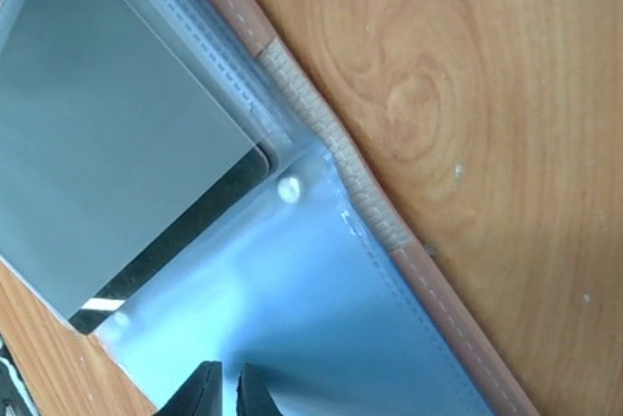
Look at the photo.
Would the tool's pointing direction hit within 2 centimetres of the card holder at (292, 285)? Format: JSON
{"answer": false}
